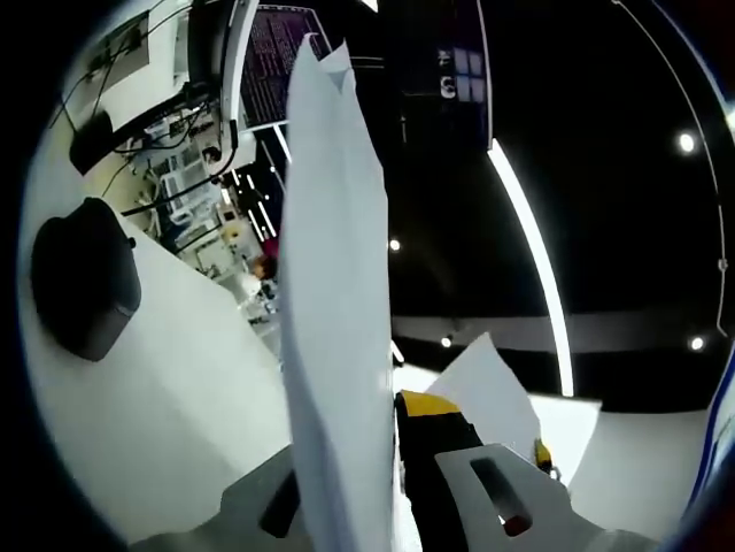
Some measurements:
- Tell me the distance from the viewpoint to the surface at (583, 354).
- 1.85 metres
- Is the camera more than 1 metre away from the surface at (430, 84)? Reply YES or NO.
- NO
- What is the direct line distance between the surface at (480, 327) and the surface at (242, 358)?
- 2.98 metres
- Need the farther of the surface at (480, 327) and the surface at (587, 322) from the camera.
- The surface at (480, 327)
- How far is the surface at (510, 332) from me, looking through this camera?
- 2.59 metres
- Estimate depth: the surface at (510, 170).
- 1.46 metres
